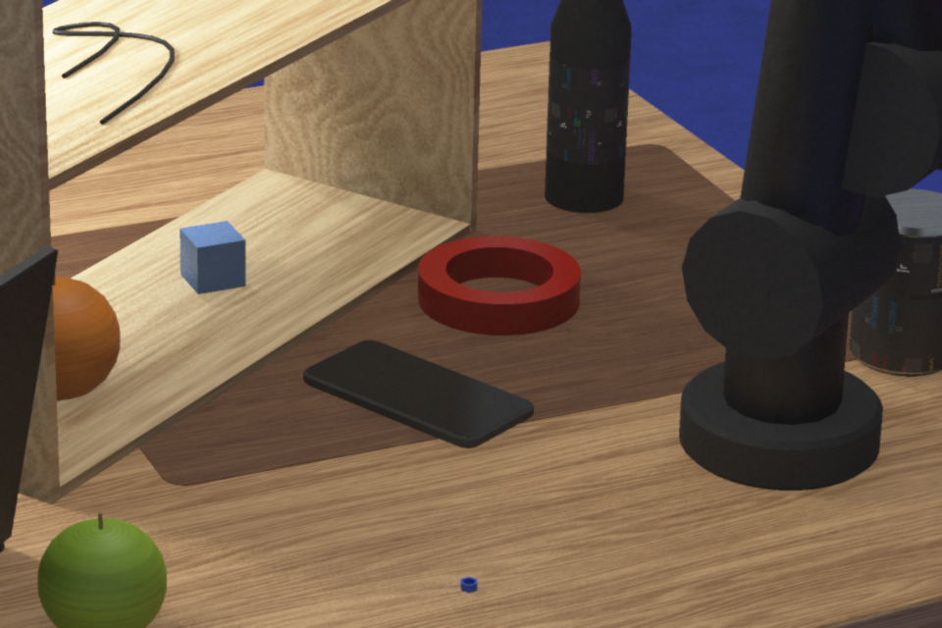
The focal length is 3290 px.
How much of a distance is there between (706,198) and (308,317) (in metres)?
0.377

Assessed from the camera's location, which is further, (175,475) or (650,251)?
(650,251)

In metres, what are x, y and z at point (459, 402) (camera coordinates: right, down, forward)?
(-0.007, 0.058, 2.161)

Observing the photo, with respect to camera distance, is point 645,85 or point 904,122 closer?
point 904,122

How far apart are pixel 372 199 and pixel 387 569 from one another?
0.536 metres

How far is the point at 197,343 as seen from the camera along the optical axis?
2.231 metres

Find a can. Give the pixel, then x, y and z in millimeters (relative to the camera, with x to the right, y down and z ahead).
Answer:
(908, 297), at (292, -11, 2200)

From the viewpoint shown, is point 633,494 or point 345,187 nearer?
point 633,494

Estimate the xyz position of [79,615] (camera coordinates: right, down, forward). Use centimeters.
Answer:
(-22.1, 17.1, 186.1)

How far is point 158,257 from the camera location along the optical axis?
2.357m

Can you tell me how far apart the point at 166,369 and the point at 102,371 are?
0.246ft

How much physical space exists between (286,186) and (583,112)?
23.3cm

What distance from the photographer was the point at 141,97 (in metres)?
2.075

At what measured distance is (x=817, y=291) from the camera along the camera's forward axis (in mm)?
2011

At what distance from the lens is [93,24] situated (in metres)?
2.184

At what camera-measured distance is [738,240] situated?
203.0 cm

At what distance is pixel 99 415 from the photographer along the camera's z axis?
2133 mm

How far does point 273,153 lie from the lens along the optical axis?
2498 millimetres
